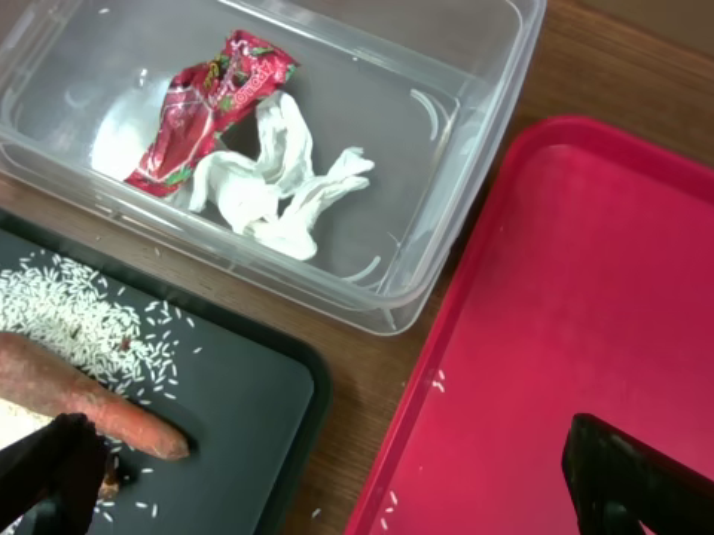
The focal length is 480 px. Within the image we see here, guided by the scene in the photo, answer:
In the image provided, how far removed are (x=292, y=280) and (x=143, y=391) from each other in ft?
0.358

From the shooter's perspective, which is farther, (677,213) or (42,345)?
(677,213)

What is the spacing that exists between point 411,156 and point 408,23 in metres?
0.089

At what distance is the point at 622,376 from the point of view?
0.302 m

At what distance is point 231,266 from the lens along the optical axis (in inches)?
11.68

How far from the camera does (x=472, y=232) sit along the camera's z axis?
0.310 m

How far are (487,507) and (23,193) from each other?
344mm

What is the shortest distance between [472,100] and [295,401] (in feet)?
0.738

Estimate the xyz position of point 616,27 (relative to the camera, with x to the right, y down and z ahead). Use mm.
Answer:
(191, -177, 363)

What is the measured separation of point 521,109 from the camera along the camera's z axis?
34.1 cm

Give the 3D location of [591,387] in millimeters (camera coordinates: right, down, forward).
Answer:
(142, 73, 299)

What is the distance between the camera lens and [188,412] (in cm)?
27.6

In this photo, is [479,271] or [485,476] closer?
[485,476]

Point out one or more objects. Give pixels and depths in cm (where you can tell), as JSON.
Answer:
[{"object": "clear tub", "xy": [350, 305]}, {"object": "red-and-white wrapper", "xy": [207, 104], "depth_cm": 28.7}, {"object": "carrot-like stick", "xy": [64, 390], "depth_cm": 24.8}, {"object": "black tray", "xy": [244, 403], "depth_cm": 28.0}]

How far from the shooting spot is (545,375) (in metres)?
0.298

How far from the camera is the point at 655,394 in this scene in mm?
301

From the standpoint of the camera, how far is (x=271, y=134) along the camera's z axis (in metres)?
0.301
